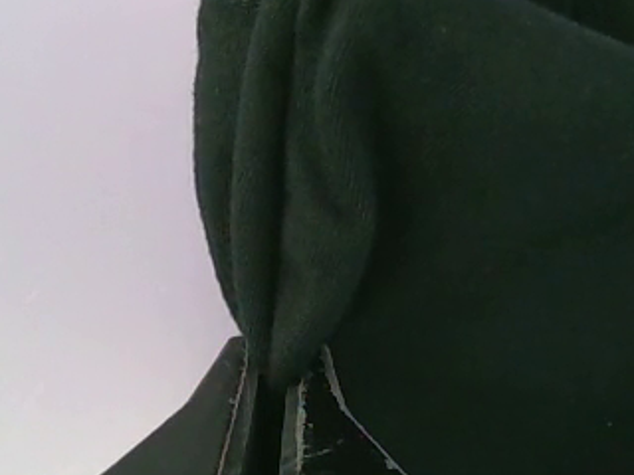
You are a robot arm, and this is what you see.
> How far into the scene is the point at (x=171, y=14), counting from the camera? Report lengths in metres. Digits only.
0.397
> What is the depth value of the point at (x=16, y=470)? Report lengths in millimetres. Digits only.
388
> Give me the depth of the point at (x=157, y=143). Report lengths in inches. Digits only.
15.9
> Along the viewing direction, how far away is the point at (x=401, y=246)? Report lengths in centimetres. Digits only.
13.8
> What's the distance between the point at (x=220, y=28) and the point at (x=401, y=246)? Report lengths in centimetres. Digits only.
4.9
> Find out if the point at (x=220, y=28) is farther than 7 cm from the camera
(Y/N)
Y
